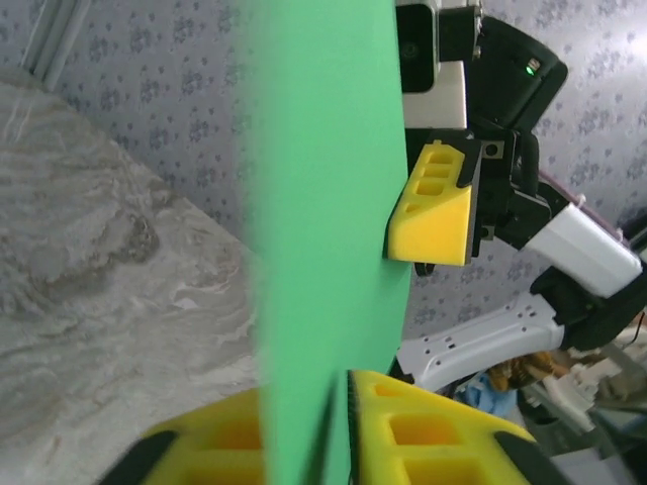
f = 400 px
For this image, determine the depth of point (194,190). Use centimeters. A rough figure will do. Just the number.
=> 79
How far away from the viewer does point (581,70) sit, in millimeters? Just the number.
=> 491
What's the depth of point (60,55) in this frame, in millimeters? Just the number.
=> 734
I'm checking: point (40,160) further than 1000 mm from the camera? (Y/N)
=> N.
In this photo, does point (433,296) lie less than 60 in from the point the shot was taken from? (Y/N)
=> Y.
